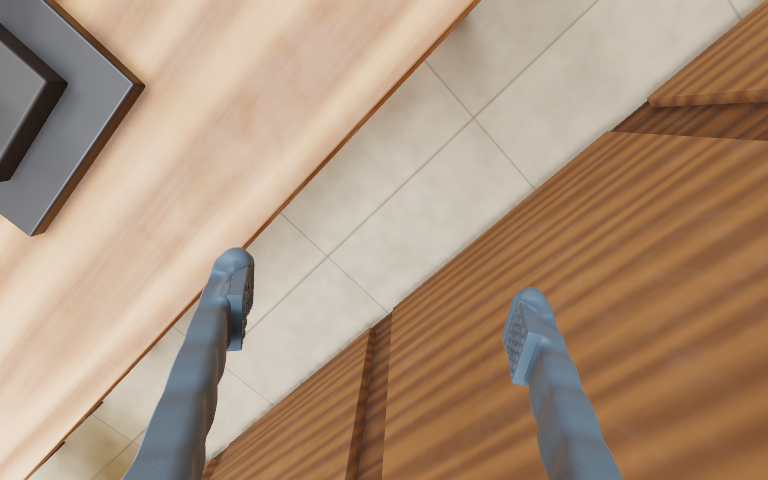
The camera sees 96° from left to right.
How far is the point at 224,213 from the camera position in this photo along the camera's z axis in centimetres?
25.8

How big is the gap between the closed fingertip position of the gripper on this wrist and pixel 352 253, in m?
0.936

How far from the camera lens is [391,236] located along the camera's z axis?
42.48 inches

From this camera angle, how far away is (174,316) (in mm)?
290

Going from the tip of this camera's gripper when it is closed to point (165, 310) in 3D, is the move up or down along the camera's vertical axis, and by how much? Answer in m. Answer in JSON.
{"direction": "down", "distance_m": 0.031}

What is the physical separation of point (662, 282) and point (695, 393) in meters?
0.160

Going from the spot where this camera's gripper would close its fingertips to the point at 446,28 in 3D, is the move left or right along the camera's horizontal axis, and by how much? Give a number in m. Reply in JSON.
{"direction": "right", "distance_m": 0.038}

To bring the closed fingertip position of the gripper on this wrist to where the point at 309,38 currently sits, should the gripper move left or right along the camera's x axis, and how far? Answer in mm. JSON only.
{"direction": "left", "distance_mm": 46}

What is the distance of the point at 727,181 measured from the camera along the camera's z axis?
1.622ft

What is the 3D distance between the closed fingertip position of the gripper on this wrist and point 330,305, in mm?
1031

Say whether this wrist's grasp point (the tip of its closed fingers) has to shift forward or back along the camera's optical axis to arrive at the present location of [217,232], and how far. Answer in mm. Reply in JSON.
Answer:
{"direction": "forward", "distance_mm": 88}

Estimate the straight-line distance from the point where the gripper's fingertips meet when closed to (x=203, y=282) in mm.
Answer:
177

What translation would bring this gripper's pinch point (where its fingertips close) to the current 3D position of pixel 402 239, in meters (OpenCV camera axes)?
(0.058, -0.029, 0.906)

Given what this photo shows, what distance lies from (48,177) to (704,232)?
0.695m

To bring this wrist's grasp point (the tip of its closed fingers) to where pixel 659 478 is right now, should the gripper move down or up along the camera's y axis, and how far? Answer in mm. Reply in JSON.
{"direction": "down", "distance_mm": 186}

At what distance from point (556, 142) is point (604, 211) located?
38.2 cm

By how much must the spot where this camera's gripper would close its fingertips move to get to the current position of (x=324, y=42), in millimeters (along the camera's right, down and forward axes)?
(-37, -151, 42)

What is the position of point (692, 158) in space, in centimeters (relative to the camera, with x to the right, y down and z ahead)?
(51.5, -13.6, 58.2)

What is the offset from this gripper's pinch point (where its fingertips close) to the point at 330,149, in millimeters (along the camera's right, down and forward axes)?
(-36, -90, 63)

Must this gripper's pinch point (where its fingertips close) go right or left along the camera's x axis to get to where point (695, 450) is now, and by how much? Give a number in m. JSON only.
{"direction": "right", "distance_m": 0.276}
